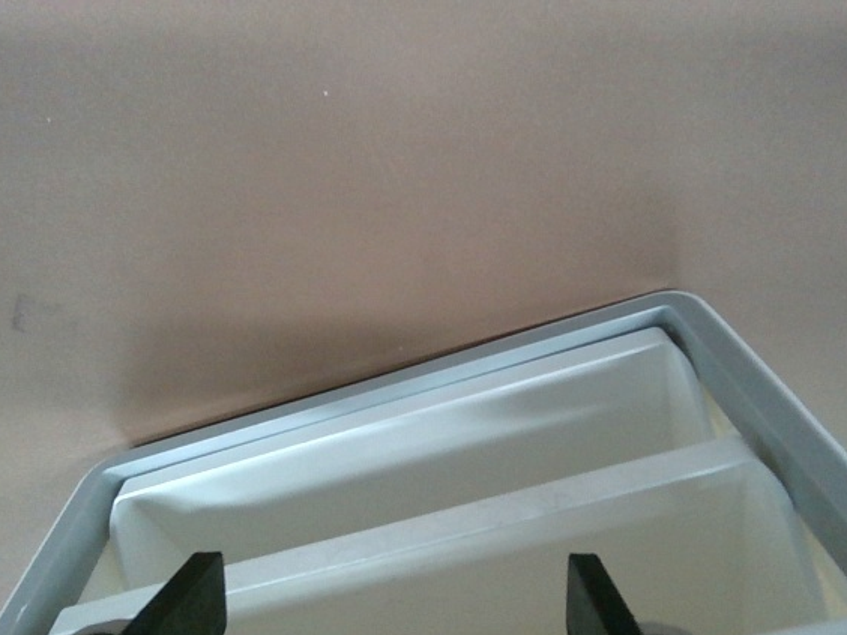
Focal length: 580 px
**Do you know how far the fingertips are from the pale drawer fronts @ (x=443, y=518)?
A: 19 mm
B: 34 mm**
B: 34 mm

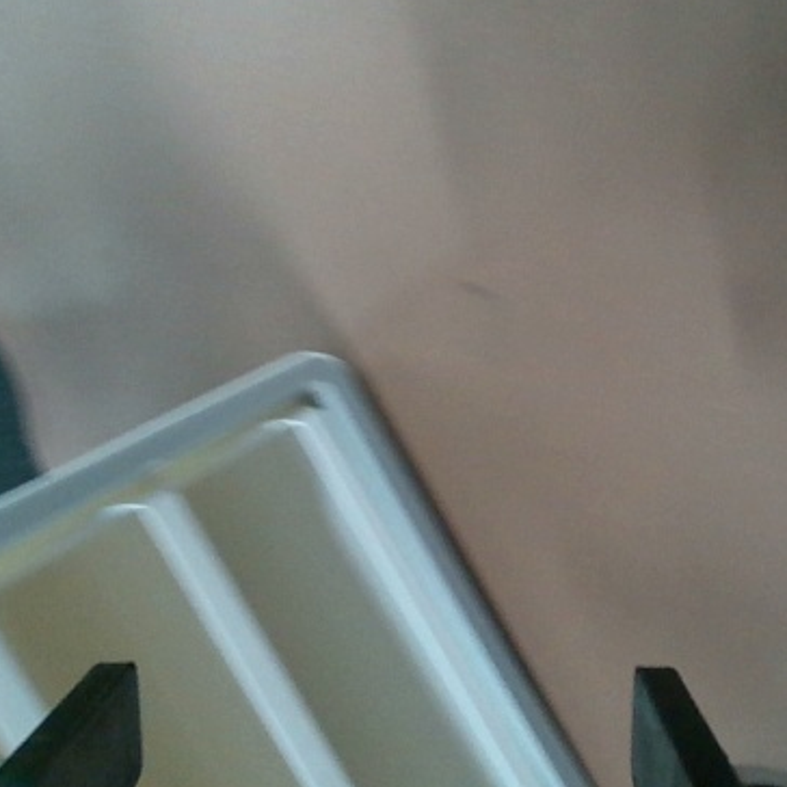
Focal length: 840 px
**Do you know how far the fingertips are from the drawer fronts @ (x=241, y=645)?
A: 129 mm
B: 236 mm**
A: 129 mm

